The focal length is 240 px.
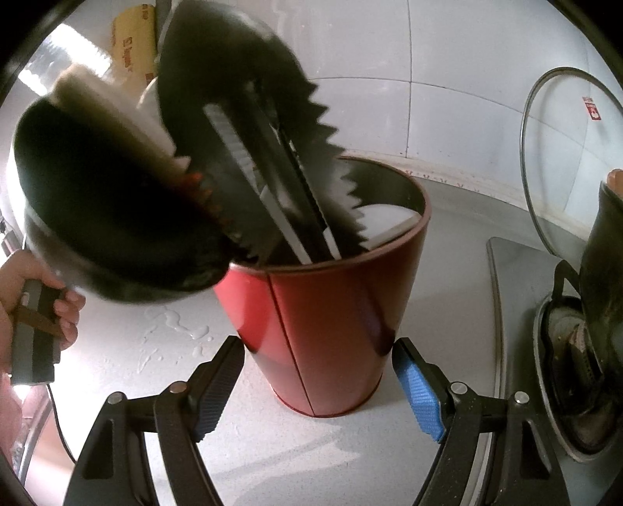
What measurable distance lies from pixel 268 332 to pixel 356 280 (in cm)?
3.7

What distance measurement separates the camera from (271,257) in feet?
0.209

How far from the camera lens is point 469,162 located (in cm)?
36.4

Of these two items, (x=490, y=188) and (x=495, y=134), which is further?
(x=490, y=188)

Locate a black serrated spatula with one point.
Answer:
(311,129)

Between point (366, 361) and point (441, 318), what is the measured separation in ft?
0.461

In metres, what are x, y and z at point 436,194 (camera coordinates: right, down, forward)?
(0.220, -0.139, 0.380)

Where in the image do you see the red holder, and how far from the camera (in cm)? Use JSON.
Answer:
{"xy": [319, 331], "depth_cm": 7.5}

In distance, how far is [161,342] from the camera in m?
0.194

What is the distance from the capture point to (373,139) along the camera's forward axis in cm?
44.3

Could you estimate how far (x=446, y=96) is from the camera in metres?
0.303

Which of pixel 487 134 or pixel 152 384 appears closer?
pixel 152 384

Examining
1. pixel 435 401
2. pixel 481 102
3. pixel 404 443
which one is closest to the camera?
pixel 435 401

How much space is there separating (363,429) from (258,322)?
120mm

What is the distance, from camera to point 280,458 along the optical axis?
12.4 cm

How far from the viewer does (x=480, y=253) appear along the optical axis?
0.263 m

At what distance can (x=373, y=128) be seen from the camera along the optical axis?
0.425 m

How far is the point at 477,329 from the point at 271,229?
0.713 feet

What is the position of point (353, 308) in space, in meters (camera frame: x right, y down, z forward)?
(0.011, 0.011, 0.070)

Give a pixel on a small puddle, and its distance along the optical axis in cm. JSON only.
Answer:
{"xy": [199, 332], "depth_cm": 20.4}

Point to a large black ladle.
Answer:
[97, 214]
